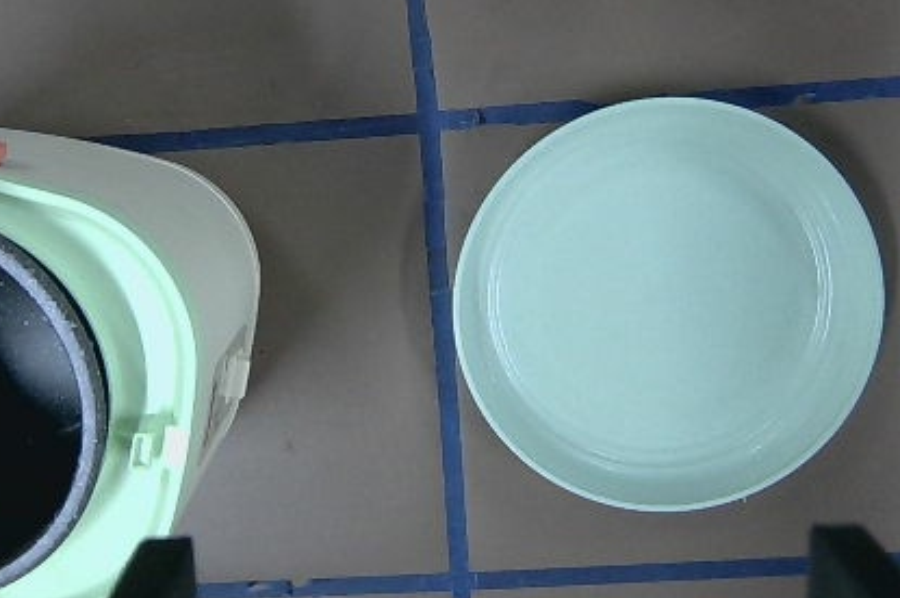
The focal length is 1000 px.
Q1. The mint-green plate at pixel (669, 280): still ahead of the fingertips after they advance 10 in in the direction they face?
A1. yes

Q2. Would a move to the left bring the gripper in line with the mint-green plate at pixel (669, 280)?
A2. no

